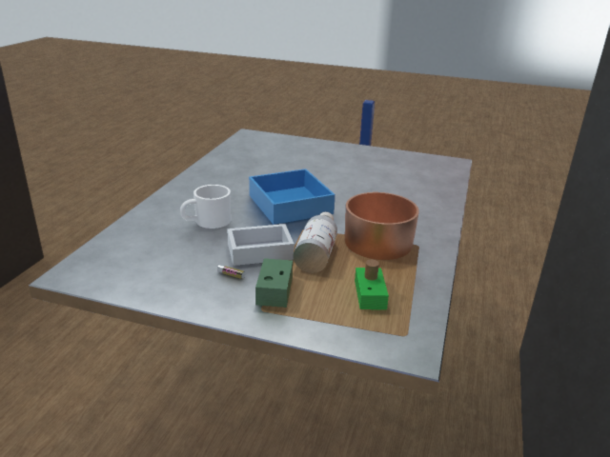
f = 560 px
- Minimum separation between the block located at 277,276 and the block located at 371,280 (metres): 0.110 metres
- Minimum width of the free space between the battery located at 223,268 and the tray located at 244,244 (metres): 0.021 metres
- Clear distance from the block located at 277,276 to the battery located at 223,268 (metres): 0.032 metres
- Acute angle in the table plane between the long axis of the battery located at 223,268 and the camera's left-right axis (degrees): 24 degrees
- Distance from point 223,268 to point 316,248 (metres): 0.170 metres
